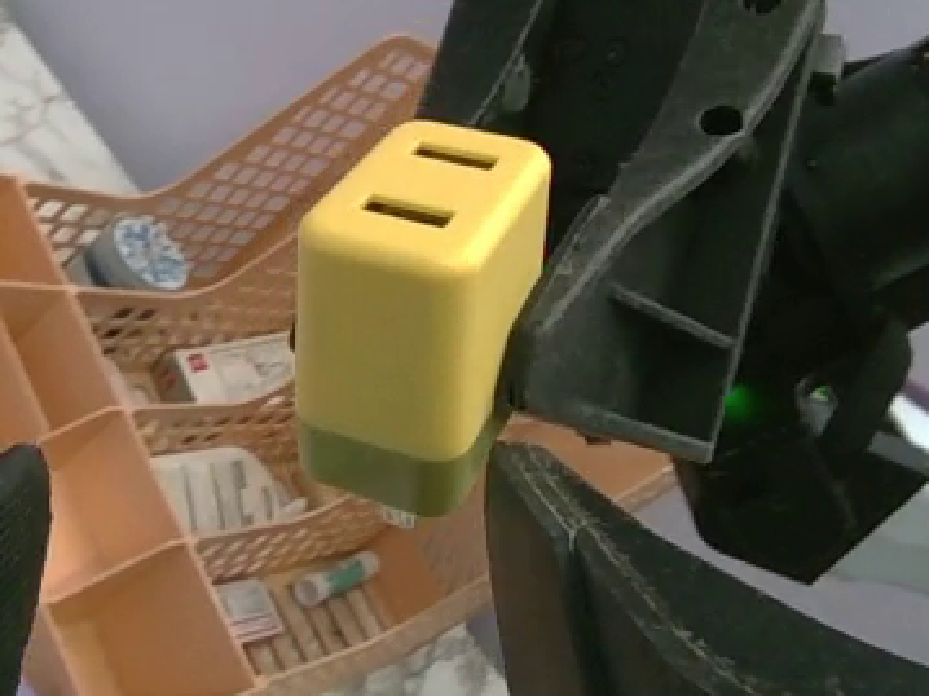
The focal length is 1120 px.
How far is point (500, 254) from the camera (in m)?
0.153
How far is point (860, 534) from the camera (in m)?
0.360
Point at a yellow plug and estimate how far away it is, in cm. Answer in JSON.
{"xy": [420, 241], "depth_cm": 14.7}
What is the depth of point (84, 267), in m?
0.722
